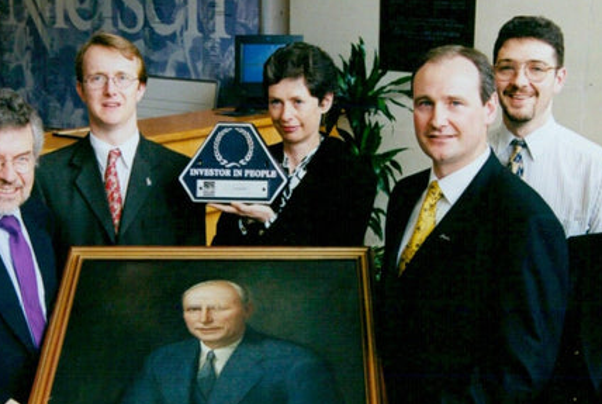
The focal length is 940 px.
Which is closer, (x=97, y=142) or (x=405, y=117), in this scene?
(x=97, y=142)

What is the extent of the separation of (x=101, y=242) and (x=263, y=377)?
733 mm

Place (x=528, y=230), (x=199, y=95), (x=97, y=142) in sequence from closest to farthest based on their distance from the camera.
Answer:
(x=528, y=230), (x=97, y=142), (x=199, y=95)

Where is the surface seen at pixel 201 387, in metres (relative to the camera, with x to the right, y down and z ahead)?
(-0.22, 0.40, 2.01)

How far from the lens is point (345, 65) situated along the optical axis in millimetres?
6091

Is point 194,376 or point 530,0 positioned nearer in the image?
point 194,376

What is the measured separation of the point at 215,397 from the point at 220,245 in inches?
20.3

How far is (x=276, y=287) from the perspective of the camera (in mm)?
2196

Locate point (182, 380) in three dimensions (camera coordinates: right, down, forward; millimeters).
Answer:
(-260, 391, 2026)

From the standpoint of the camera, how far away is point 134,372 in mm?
2054

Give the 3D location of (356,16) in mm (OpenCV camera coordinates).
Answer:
(381, -1285, 6619)

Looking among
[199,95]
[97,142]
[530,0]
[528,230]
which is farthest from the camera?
[199,95]

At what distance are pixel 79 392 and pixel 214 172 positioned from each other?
74cm

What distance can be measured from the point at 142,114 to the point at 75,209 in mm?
5509

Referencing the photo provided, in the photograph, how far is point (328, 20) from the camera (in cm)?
675

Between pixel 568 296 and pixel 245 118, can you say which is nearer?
pixel 568 296

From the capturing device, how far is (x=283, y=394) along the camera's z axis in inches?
79.3

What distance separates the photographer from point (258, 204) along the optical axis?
100 inches

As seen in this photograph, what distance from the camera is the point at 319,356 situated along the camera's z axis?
6.79ft

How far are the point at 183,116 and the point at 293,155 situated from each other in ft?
12.1

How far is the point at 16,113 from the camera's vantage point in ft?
7.14

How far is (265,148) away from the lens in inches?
97.8

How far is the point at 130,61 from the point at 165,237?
19.4 inches
